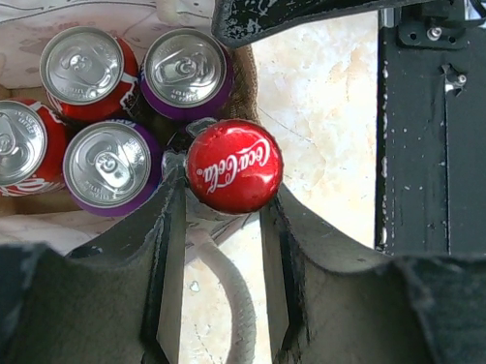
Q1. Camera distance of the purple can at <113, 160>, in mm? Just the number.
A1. 235

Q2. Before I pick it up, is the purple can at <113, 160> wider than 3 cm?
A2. yes

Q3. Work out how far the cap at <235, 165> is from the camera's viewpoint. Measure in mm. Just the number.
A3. 103

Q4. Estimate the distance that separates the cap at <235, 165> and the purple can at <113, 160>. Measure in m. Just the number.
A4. 0.151

